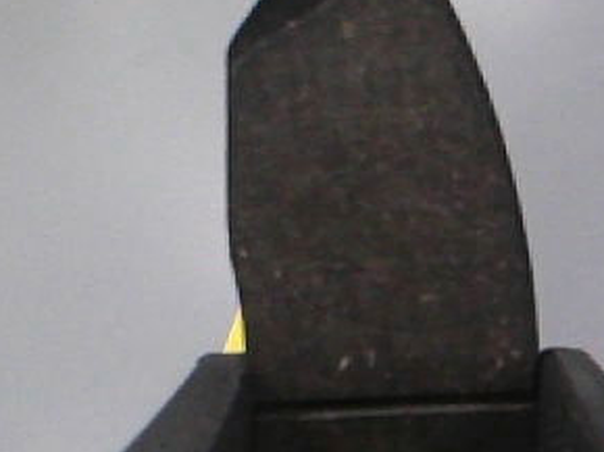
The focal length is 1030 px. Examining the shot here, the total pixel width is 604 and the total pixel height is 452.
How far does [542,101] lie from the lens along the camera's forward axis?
203.1 centimetres

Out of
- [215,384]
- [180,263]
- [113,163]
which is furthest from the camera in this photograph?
[113,163]

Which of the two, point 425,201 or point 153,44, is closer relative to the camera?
point 425,201

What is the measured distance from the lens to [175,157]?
1.949 m

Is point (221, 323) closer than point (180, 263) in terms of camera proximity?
Yes

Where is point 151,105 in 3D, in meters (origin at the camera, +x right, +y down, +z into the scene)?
(-0.304, -0.246, 2.106)

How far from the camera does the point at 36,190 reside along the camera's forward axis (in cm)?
190.1

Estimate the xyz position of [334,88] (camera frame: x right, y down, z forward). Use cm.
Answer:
(0.4, -1.8, 13.2)

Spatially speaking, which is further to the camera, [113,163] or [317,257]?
[113,163]

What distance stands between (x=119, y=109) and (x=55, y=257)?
0.453 m

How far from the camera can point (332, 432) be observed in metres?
0.125

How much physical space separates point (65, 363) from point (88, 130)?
0.628 metres

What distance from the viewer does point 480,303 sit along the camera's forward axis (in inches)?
4.98

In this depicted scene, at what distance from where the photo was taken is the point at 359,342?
127 mm

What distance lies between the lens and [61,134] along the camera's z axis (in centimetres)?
204.1

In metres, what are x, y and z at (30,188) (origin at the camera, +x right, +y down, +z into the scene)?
(-0.487, -0.069, 1.908)

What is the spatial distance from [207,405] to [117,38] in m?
2.297

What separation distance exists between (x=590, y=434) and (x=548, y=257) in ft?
5.275

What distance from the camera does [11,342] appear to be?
160.4 cm

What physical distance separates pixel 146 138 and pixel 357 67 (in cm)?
190.5

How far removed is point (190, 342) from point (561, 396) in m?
1.470

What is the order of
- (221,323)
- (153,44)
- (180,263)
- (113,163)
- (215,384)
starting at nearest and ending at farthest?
(215,384) < (221,323) < (180,263) < (113,163) < (153,44)

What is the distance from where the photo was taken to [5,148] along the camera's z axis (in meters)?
2.017
